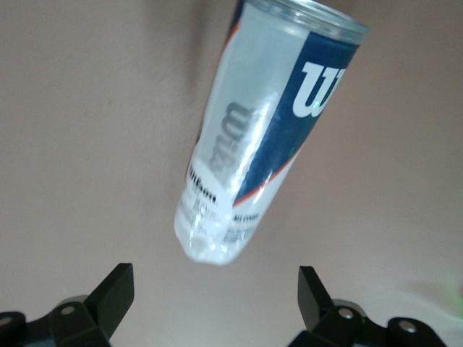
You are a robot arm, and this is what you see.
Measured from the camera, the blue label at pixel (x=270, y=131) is 16.5 centimetres away.
